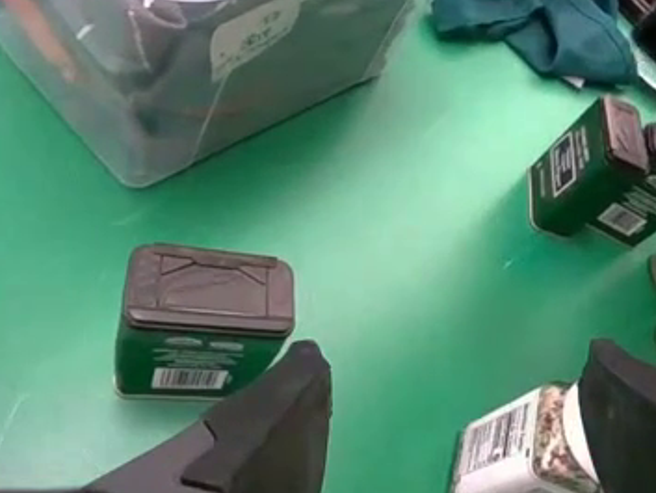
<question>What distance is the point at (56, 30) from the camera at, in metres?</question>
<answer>The point at (56, 30) sits about 0.276 metres away.</answer>
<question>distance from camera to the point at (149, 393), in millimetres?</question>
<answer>I'd estimate 274 millimetres.</answer>
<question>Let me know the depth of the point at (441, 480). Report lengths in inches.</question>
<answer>Looks like 11.7 inches.</answer>
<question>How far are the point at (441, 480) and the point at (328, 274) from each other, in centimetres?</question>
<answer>12.5 centimetres or so.</answer>
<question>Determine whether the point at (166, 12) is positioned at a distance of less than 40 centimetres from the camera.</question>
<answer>Yes.</answer>
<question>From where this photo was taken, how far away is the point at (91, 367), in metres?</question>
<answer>Looks like 0.277 metres.</answer>
